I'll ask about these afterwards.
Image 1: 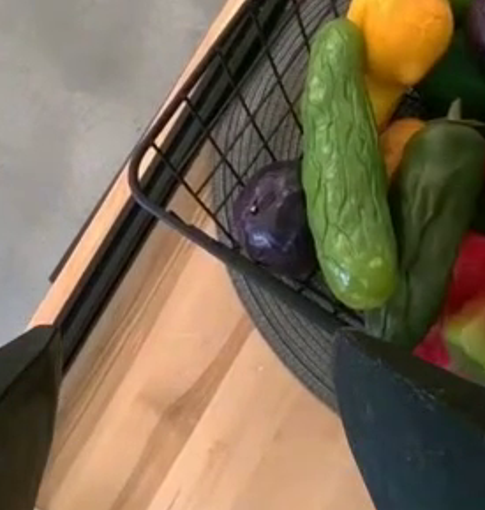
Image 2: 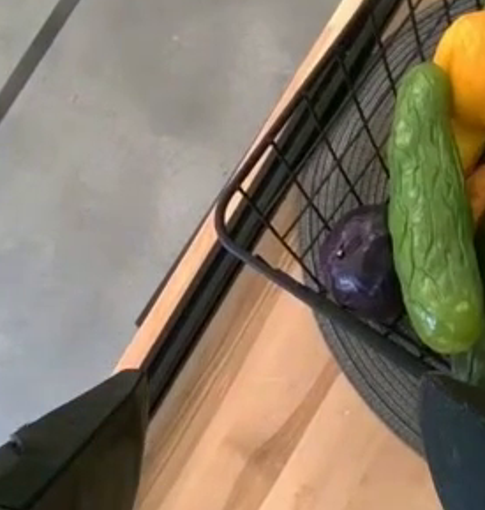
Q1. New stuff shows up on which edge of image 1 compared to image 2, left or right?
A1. Right

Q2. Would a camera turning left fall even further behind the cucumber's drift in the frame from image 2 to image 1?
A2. No

